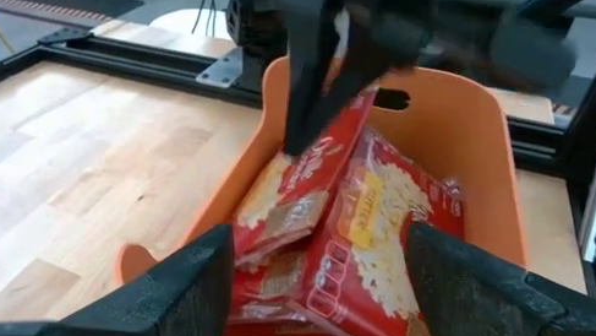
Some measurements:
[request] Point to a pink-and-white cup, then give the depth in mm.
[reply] No pink-and-white cup in this image
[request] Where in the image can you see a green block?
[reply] Green block not visible
[request] Give the 3D distance separating the popcorn bag located at 288,200 and the spot at 487,301. [mm] Number only.
[reply] 165
